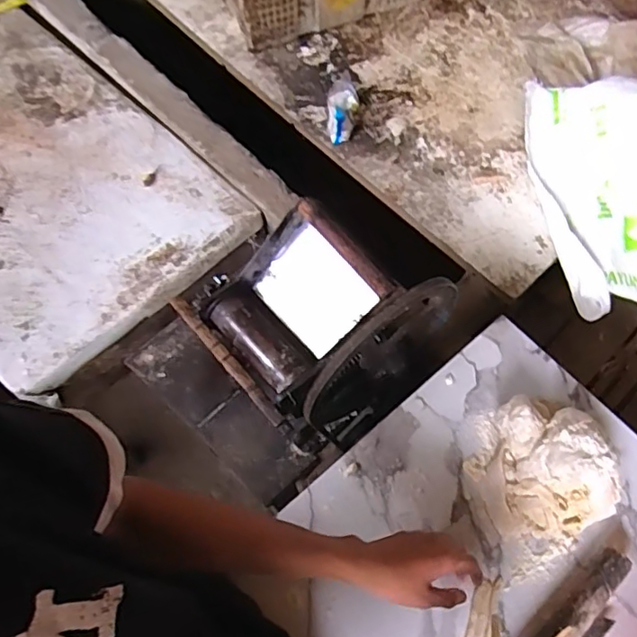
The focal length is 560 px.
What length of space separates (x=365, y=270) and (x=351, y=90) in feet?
2.040

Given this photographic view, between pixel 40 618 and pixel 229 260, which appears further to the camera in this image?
pixel 229 260

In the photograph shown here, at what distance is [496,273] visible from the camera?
1025 mm

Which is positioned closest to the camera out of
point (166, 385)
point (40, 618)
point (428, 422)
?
point (40, 618)

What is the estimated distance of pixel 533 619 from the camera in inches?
22.57

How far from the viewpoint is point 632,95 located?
96.0 cm

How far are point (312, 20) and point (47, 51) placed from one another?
0.529 m

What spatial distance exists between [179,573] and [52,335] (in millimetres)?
698

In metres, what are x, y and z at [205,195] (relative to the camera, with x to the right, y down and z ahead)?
(-0.201, -0.221, 1.144)

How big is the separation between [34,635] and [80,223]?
93.0cm

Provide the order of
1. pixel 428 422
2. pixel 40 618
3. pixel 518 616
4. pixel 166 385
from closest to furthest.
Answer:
pixel 40 618 < pixel 518 616 < pixel 428 422 < pixel 166 385

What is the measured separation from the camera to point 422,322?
2.427 ft

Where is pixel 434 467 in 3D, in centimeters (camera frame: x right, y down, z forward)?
(14.5, 18.6, 66.2)

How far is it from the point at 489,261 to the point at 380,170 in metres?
0.283

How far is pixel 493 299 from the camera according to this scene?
3.356 feet

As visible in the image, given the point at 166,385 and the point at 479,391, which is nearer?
the point at 479,391

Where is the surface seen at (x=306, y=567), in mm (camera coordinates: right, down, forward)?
(-9, 225, 486)

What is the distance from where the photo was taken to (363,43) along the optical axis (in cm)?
129.8

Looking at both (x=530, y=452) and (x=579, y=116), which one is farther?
(x=579, y=116)

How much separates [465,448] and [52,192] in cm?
90.2

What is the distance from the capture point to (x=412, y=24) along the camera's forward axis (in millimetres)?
1318

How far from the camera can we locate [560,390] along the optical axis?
702 millimetres

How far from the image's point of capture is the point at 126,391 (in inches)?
59.67
